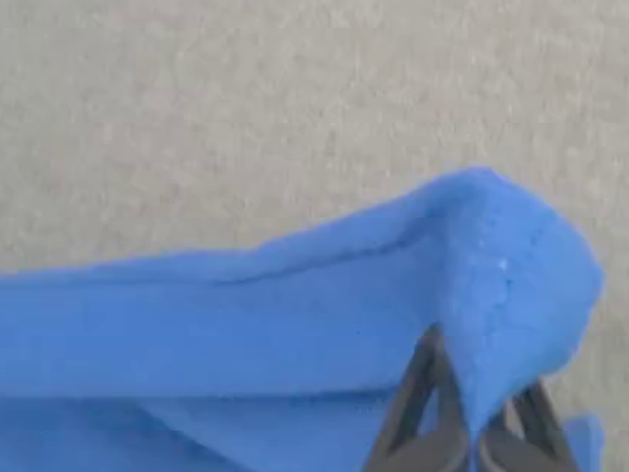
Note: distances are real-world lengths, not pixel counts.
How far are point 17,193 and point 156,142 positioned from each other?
5.2 centimetres

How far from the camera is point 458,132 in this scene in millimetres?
217

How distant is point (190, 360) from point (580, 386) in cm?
9.7

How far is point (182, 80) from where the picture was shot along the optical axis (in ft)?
0.857

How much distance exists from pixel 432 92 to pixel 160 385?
11.6 centimetres

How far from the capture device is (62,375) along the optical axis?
19.3 cm

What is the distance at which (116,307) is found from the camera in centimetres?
19.6

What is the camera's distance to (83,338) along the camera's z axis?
0.640 ft

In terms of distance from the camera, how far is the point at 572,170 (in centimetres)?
20.0

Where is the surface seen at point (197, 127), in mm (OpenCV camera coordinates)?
(-36, -35, 251)

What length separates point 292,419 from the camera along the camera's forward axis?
17.5 cm

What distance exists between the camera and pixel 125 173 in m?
0.254

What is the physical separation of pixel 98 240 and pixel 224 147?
50 millimetres

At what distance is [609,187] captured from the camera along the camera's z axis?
0.638 ft

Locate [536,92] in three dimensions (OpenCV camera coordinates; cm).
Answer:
(6.6, -4.3, 21.4)

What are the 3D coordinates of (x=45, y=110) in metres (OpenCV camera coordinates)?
(-0.092, -0.044, 0.278)
